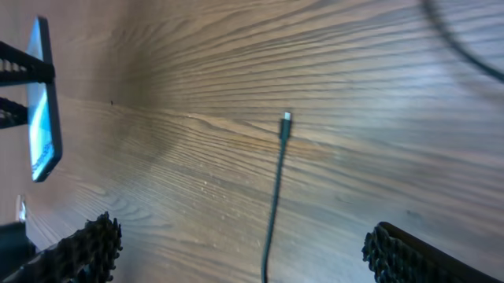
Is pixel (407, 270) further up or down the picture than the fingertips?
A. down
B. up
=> A
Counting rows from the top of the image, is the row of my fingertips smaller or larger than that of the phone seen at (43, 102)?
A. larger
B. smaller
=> A
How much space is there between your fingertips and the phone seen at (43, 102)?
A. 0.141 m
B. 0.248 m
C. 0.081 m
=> B
